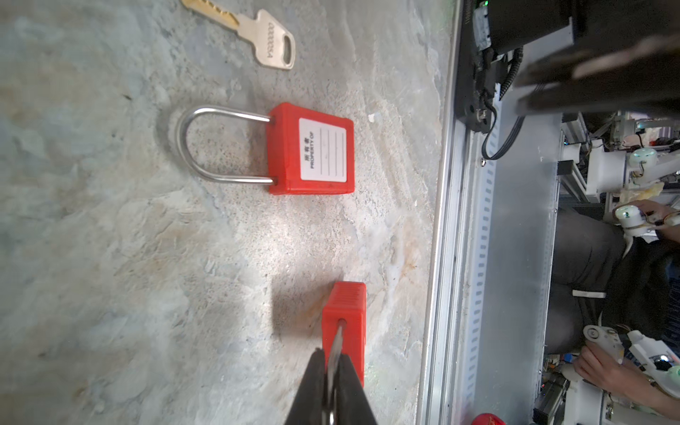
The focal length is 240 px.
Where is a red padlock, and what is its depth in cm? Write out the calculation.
Location: (310, 137)
Opposite edges: (177, 148), (353, 148)
Apparent size = 353 - 177 = 176 px
Actual size: about 8.5 cm
Distance from the camera = focal length * actual size / apparent size = 240 * 8.5 / 176 = 11.6 cm
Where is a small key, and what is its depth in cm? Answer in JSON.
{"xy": [263, 31], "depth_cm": 11.8}
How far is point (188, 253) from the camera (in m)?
0.10
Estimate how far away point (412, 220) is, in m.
0.21
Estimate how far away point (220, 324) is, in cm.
11.5
